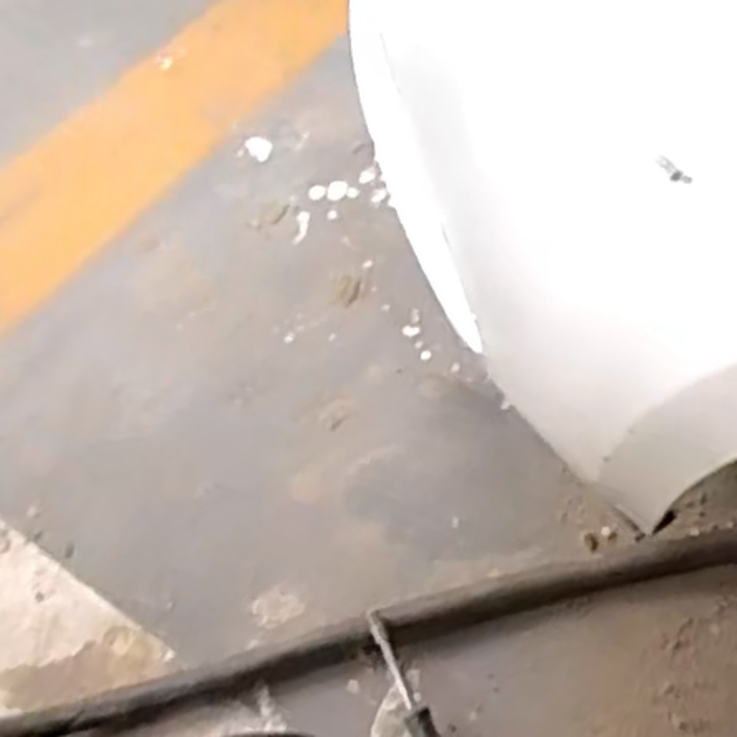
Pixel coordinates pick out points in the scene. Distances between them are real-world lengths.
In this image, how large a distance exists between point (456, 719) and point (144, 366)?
41.2 cm

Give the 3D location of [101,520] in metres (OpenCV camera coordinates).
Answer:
(-0.223, 0.129, 0.886)

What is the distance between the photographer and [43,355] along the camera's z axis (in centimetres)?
94.3

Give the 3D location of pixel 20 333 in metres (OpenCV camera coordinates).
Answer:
(-0.311, -0.031, 0.956)

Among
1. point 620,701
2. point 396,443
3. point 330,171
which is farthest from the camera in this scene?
point 330,171

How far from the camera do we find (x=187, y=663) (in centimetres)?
82.9

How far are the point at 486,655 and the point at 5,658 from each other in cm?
37.8

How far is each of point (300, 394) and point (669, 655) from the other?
39.4cm

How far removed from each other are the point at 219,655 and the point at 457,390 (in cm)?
31.6

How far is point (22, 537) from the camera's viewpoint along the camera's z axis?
2.886ft

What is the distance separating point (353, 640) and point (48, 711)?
0.229 metres

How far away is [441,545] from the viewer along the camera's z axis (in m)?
0.879

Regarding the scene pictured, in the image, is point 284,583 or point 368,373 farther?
point 368,373

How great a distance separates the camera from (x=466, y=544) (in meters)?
0.881

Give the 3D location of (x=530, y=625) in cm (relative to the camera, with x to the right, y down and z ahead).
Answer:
(13.4, 21.3, 84.2)

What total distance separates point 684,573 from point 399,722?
0.273m

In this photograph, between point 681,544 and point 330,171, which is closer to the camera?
point 681,544

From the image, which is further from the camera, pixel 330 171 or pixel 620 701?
pixel 330 171

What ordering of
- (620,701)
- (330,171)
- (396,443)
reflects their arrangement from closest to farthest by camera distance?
(620,701), (396,443), (330,171)

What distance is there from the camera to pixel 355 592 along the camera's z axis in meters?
0.850

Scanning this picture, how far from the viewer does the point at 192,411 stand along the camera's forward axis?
93.2 centimetres

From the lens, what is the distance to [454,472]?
36.02 inches

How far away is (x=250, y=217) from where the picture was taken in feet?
3.403
